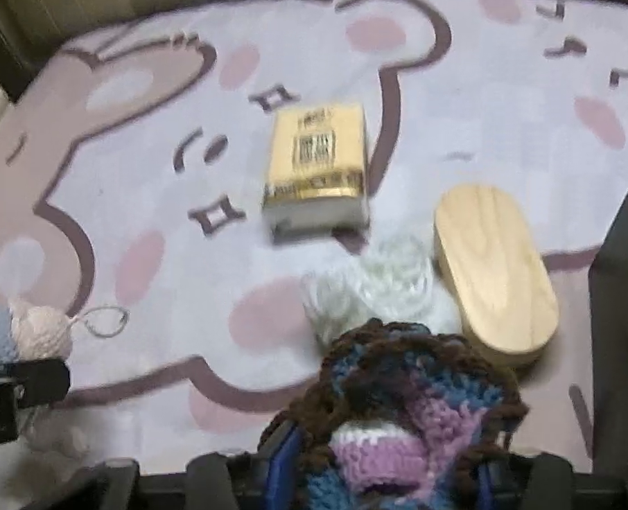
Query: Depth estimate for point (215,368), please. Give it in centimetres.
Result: 26.3 centimetres.
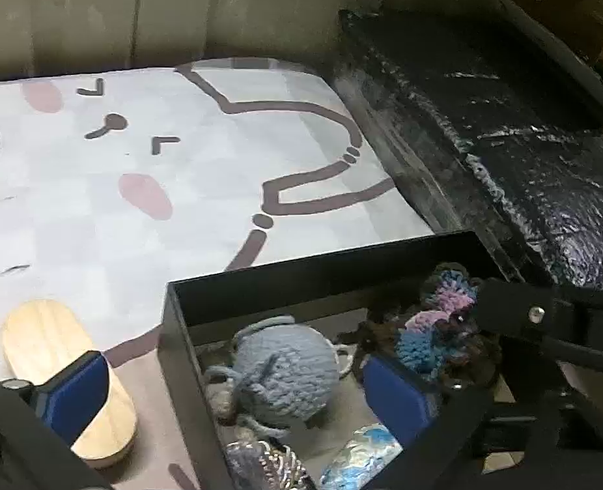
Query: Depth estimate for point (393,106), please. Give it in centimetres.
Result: 41.1 centimetres.
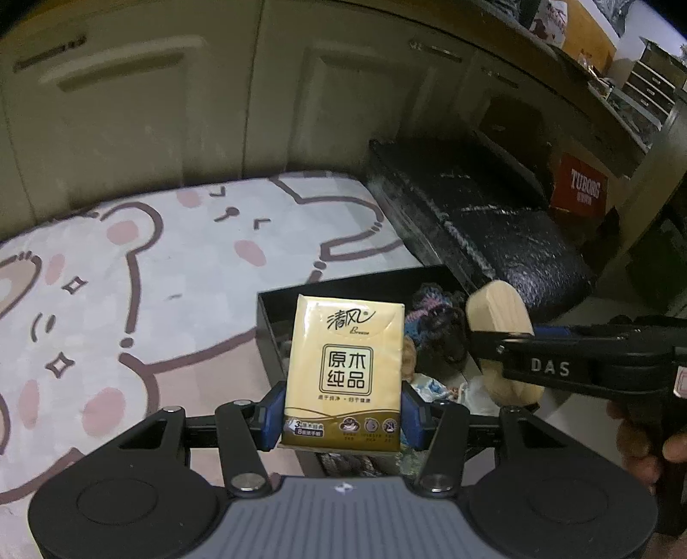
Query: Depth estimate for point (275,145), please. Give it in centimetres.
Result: 44.5 centimetres.
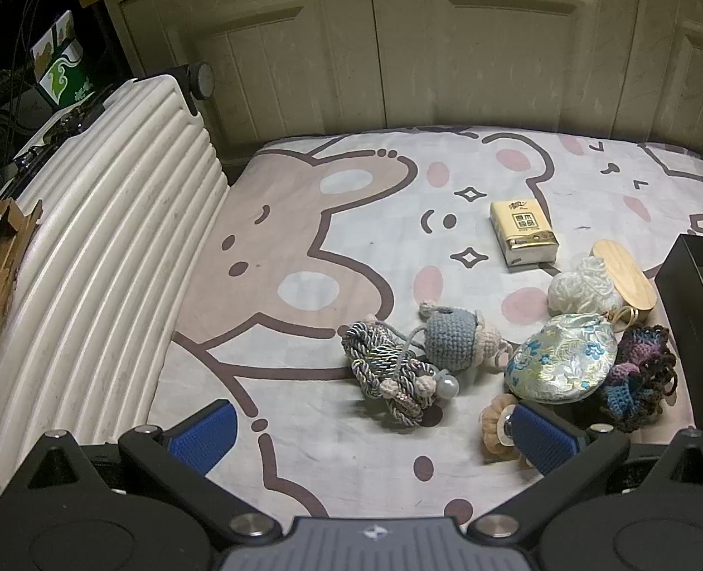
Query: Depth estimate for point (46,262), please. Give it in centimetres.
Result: 26.8 centimetres.
